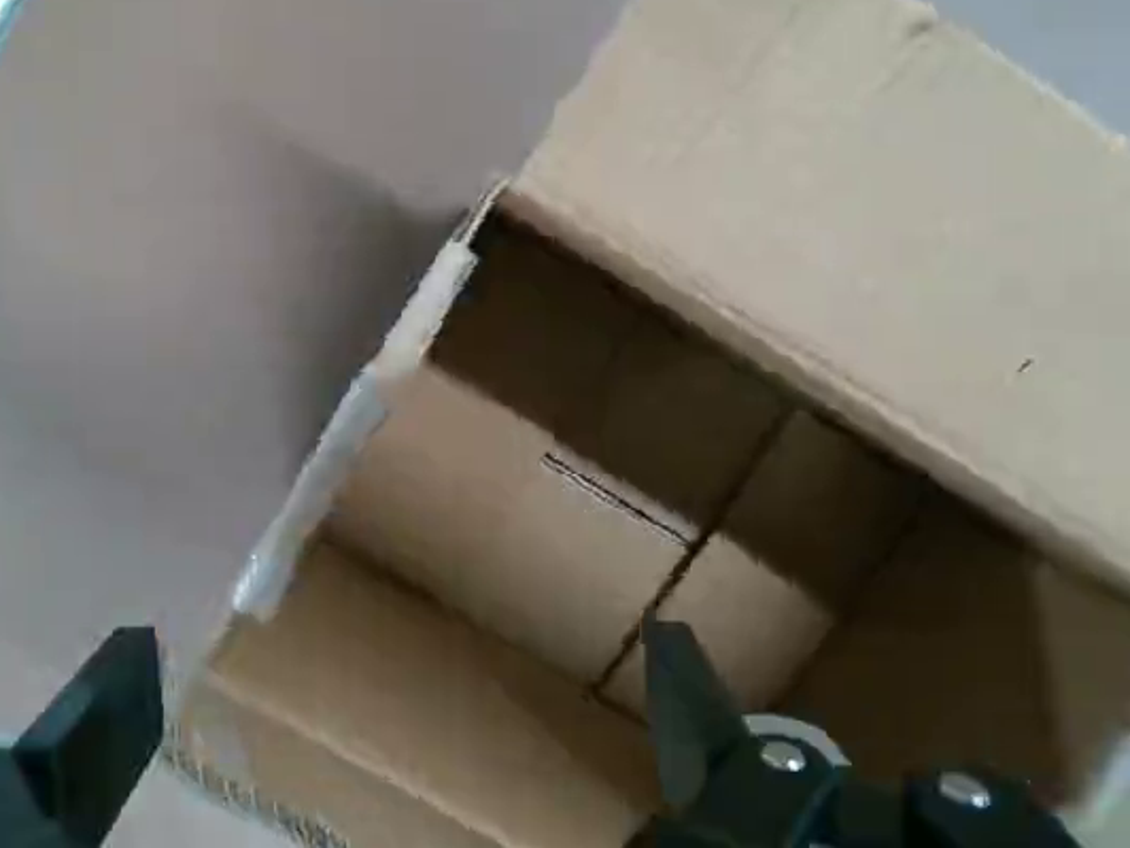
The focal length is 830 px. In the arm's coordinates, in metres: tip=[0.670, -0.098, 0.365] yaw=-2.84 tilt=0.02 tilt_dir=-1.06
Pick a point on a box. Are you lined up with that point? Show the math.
Box: at (880, 124)
Going straight down, the gripper lands at: (446, 375)
Error right in the picture ≈ 0.144 m
Error up in the picture ≈ 0.113 m
Picture right, in the arm's axes = (cos(yaw), sin(yaw)) = (cos(-2.84), sin(-2.84)) = (-0.955, -0.297)
Picture up, in the arm's axes = (-sin(yaw), cos(yaw)) = (0.297, -0.955)
Move = error right × picture right + error up × picture up = 0.144 × (-0.955, -0.297) + 0.113 × (0.297, -0.955) = (-0.104, -0.151) m
Target = tip + move = (0.670, -0.098) + (-0.104, -0.151) = (0.566, -0.249) m
Distance to move = √((-0.104)² + (-0.151)²) = 0.183 m
Lined up (within 0.02 m)? 0.183 ≥ 0.02, so no
